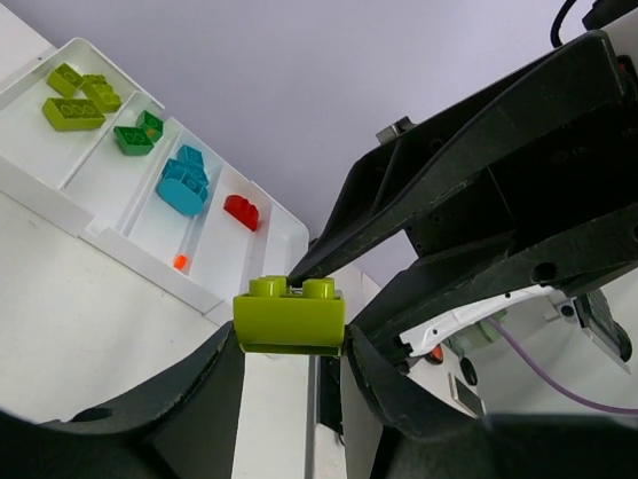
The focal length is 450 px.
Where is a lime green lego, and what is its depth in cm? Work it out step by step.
Location: (280, 320)
Endpoints: (233, 313), (344, 317)
Apparent size = sqrt((344 - 233)^2 + (317 - 313)^2) = 111 px
Actual size ≈ 3.1 cm
Depth = focal length * actual size / apparent size = 450 * 3.1 / 111 = 12.6 cm
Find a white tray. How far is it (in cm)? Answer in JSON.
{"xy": [73, 177], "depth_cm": 50.7}
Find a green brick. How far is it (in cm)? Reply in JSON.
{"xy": [65, 80], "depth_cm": 54.6}
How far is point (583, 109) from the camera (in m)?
0.14
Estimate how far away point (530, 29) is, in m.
0.61
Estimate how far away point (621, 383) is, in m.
1.18
